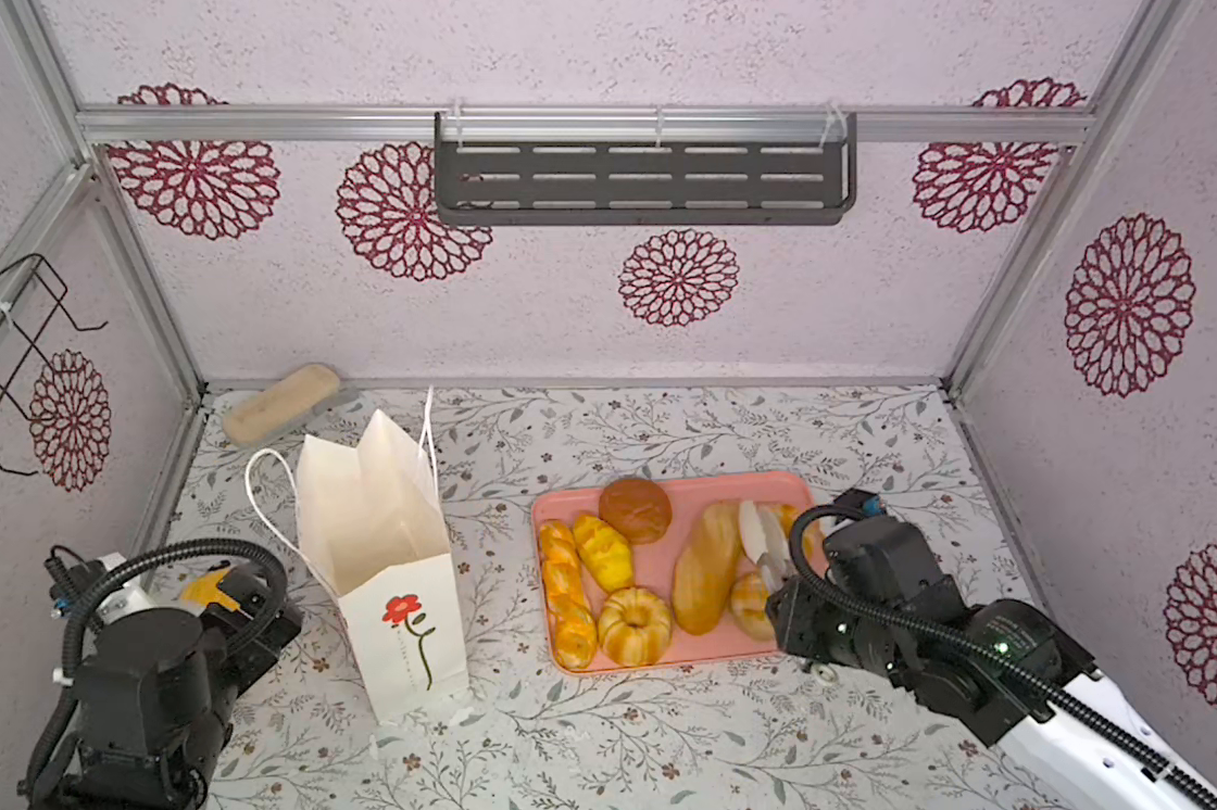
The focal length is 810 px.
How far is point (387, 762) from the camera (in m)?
0.877
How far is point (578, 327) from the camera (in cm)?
121.5
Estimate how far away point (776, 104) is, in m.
0.950
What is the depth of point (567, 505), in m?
1.080
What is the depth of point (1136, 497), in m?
0.945
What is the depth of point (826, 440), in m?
1.179
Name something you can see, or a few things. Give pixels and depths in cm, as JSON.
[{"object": "short twisted fake bread", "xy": [606, 552], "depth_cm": 100.6}]
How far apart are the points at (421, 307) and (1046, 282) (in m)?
0.860
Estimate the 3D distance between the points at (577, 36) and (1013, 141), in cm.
55.2
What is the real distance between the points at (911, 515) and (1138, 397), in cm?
28.6
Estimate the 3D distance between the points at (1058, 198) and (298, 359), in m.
1.058
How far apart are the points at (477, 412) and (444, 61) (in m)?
0.483
